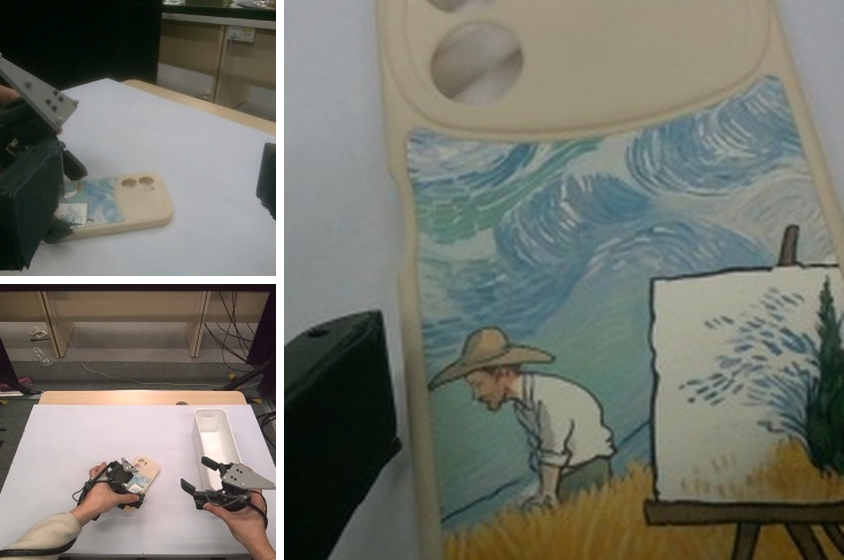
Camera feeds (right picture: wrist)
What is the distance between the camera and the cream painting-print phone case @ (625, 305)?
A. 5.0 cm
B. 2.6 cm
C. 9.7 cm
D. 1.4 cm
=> C
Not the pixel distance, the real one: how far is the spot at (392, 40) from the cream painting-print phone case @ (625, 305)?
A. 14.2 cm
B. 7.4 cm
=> B
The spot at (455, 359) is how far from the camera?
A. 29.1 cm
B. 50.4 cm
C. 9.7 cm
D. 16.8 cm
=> C
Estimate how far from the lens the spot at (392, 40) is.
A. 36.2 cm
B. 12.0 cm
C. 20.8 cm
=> B
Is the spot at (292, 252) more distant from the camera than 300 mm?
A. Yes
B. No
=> B
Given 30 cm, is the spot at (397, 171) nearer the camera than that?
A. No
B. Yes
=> B
